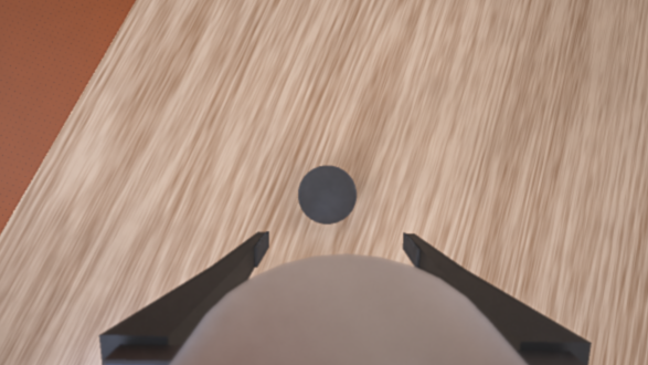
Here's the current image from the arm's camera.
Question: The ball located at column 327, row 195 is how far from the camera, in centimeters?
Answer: 20.1 cm

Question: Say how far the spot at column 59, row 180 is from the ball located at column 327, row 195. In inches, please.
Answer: 7.7 in

